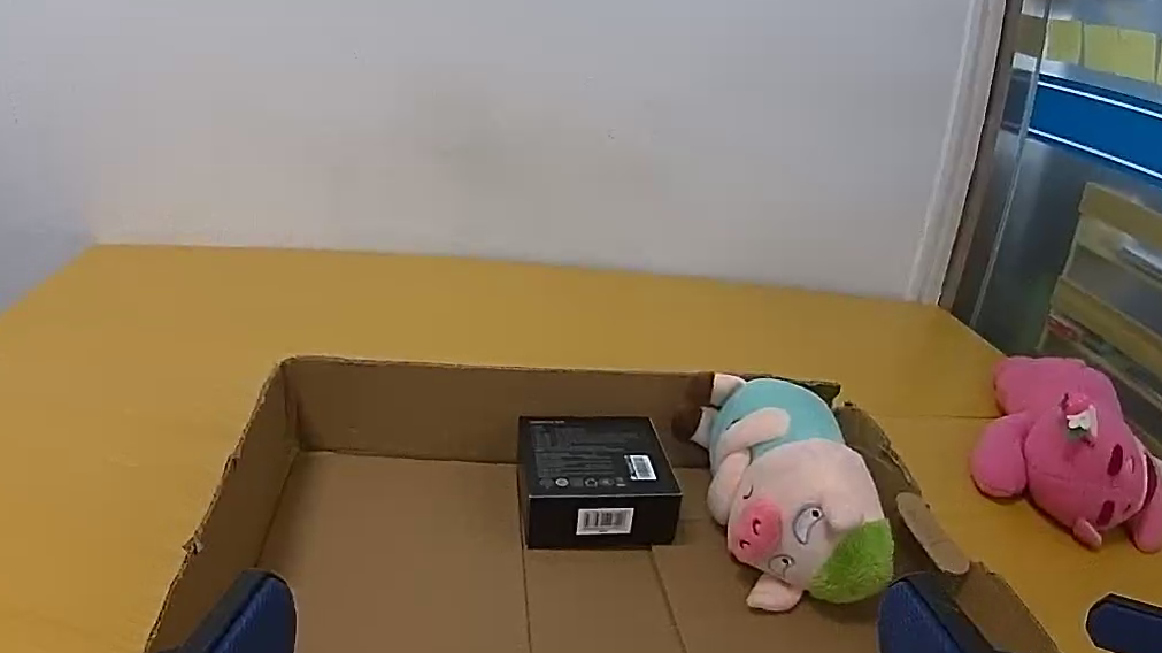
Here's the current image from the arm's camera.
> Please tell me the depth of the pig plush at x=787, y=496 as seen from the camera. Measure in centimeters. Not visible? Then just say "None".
41.1 centimetres
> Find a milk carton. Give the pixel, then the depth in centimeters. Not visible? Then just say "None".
None
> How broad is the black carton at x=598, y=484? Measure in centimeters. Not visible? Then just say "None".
10.3 centimetres
